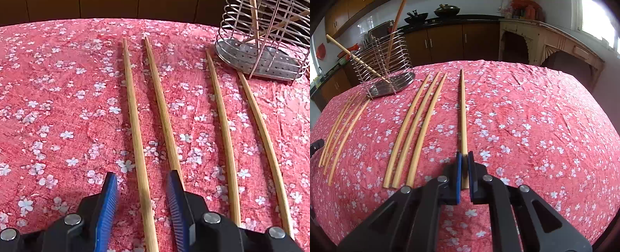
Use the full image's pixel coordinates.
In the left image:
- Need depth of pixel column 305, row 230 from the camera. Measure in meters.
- Maybe 0.127 m.
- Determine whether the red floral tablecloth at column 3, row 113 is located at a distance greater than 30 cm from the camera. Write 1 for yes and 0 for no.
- 0
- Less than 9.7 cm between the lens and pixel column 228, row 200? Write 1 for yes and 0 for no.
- 0
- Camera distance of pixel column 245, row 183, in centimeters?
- Somewhere near 15.4 cm.
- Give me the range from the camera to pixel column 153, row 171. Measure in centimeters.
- Around 15.4 cm.
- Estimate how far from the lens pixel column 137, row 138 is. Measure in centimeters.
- It's about 16.5 cm away.
